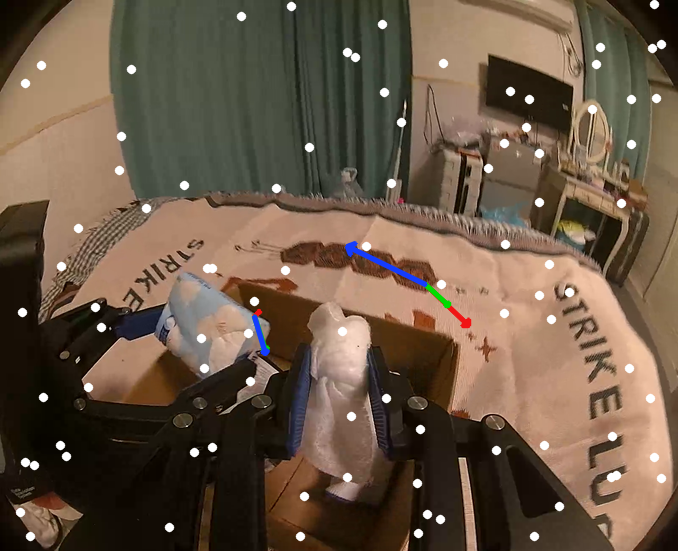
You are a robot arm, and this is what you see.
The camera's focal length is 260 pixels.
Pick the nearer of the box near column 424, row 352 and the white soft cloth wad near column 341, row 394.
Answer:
white soft cloth wad
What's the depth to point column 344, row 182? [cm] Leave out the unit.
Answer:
158
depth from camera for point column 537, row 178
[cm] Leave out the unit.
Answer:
125
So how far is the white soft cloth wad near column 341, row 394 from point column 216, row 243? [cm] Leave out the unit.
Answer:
48
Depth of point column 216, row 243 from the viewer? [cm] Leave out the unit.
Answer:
49
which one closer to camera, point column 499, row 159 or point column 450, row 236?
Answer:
point column 450, row 236
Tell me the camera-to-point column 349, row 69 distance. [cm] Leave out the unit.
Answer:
151
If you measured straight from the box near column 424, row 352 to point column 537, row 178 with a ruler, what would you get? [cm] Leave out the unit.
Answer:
179
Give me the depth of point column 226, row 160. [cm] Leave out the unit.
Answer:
126
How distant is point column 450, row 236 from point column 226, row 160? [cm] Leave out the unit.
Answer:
130
